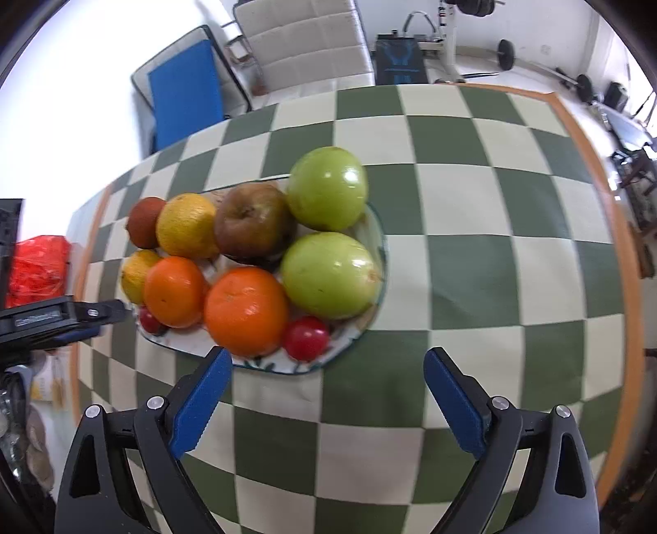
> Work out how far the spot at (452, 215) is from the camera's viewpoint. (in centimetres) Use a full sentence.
The camera sees the spot at (452, 215) at a depth of 19 centimetres.
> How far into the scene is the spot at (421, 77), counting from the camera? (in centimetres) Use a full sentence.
Seen from the camera, the spot at (421, 77) lies at a depth of 95 centimetres.
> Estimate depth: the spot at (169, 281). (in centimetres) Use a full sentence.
From where the picture was taken, the spot at (169, 281) is about 17 centimetres away.
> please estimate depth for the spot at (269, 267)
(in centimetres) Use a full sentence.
The z-distance from the camera to the spot at (269, 267) is 18 centimetres.
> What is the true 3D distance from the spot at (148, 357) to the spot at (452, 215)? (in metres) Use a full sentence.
The spot at (148, 357) and the spot at (452, 215) are 0.35 metres apart.
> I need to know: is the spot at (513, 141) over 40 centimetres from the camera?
no
